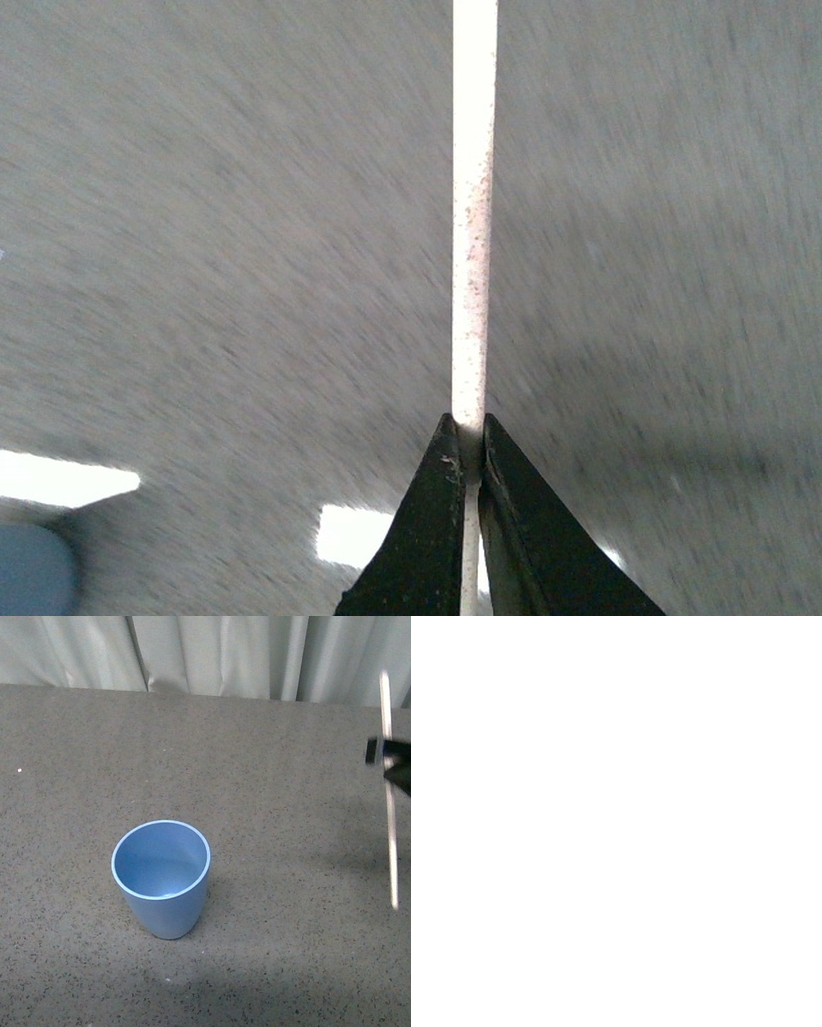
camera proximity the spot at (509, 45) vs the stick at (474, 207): stick at (474, 207)
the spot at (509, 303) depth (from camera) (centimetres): 21.9
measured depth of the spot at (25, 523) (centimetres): 24.6
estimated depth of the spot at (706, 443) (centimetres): 18.9
